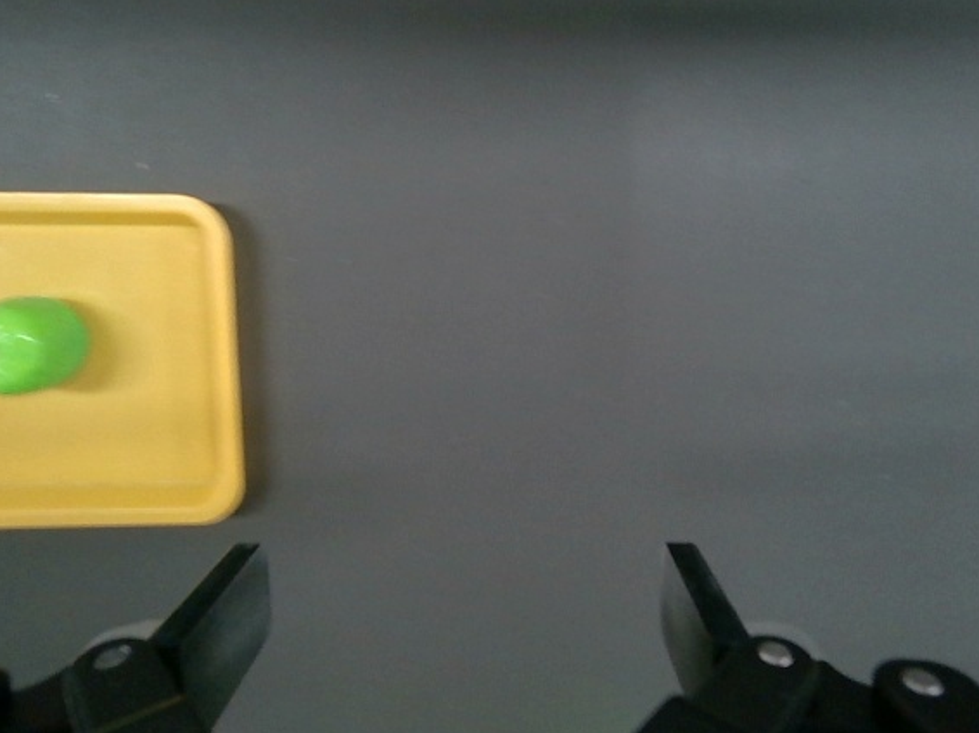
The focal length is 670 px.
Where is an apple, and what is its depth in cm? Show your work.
Location: (19, 344)
Edges: (21, 298), (21, 393)
Apparent size = 393 - 298 = 95 px
Actual size ≈ 7.2 cm
Distance from the camera = focal length · actual size / apparent size = 670 · 7.2 / 95 = 50.8 cm
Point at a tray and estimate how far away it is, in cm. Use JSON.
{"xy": [128, 433], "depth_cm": 56.0}
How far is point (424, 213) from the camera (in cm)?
54.8
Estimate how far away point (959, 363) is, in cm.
60.5
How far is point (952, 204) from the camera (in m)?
0.580
